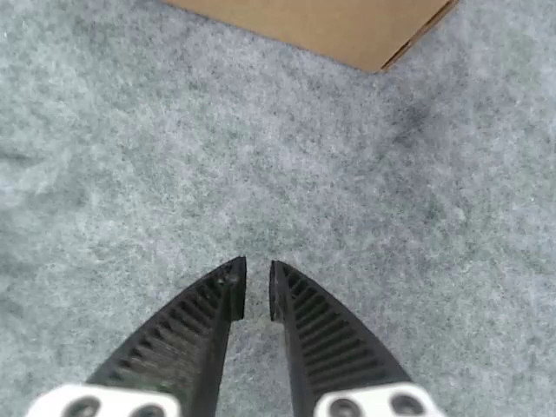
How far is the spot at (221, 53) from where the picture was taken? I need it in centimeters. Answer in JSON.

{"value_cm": 20.7}

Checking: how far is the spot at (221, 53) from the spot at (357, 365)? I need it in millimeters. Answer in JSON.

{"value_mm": 171}

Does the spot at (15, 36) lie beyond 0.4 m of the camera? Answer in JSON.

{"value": false}

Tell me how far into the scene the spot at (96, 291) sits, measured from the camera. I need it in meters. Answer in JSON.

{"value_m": 0.187}

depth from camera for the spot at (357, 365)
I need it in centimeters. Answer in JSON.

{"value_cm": 8.9}

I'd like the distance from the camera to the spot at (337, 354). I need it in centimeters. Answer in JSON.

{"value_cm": 9.3}

